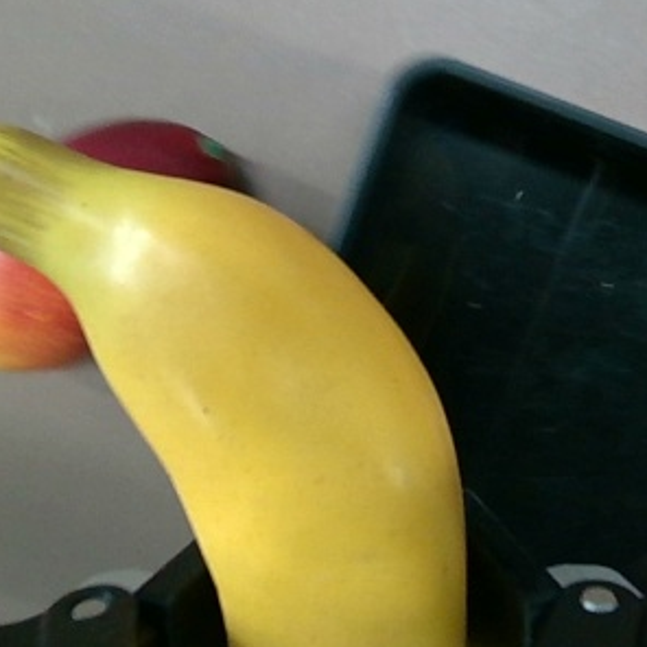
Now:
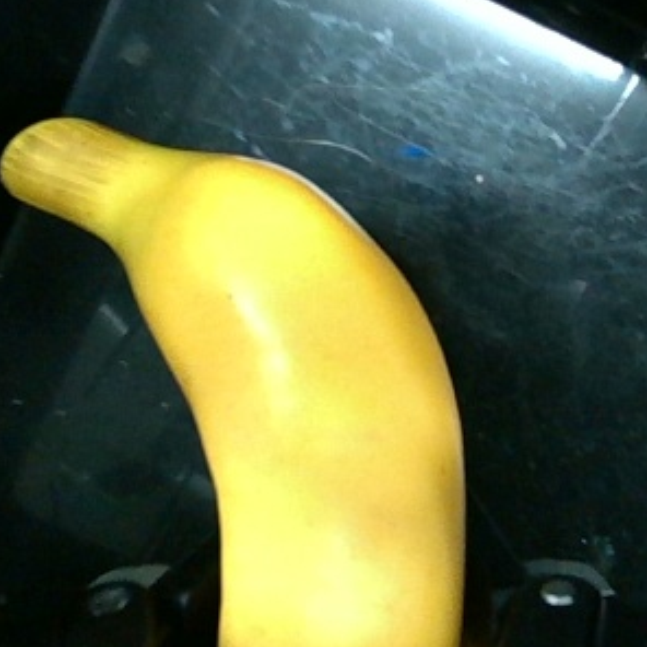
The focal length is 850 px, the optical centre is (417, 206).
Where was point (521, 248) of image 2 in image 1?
[632, 321]
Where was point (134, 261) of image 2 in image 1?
moved
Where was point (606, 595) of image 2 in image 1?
on the gripper
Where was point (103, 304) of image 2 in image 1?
hidden
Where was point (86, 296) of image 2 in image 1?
hidden
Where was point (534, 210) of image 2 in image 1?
[638, 300]
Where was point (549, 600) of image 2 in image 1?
on the gripper
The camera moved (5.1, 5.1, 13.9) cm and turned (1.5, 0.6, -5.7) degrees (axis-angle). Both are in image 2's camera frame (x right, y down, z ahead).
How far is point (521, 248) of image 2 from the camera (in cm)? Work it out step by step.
Same point in image 1: (632, 321)
Lens distortion: small
Without the rotation = (632, 321) rotated by (-1.5, -0.6, 5.7) degrees = (610, 364)
Parallax in y = 364 - 248 = 116 px
Pixels from centre = 364 - 206 = 158 px
Depth = (focal length * move down - pixels from centre * move ahead) / parallax = (850 * 5.1 - 158 * 13.9) / 116 = (4335 - 2196.2) / 116 = 2138.8 / 116 = 18.4 cm
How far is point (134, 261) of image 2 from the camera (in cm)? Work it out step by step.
Same point in image 1: it moved, so can't triangulate
Depth ≈ 12.6 cm
